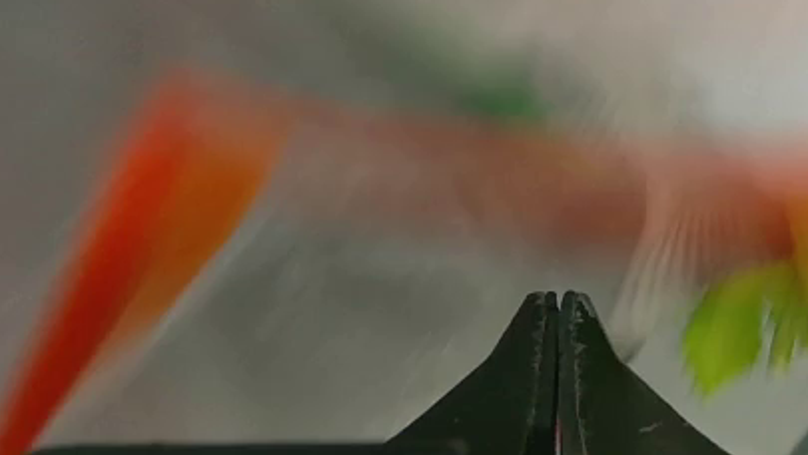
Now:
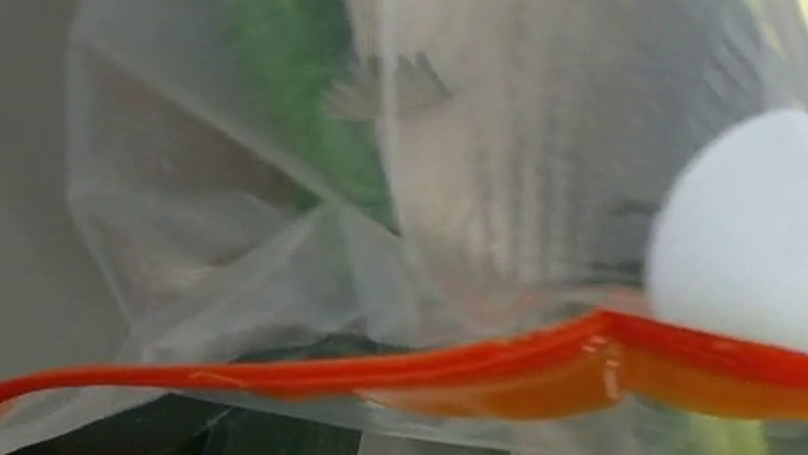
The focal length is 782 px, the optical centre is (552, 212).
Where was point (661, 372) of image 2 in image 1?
moved
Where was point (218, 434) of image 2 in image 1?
on the gripper
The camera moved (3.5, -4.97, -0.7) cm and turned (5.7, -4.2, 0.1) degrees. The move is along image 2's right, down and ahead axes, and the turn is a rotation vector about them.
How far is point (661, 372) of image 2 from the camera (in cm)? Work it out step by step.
Same point in image 1: it moved, so can't triangulate
Depth ≈ 7.2 cm
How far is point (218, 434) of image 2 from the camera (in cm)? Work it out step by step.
Same point in image 1: it moves with the camera, so can't triangulate
Depth ≈ 8.5 cm
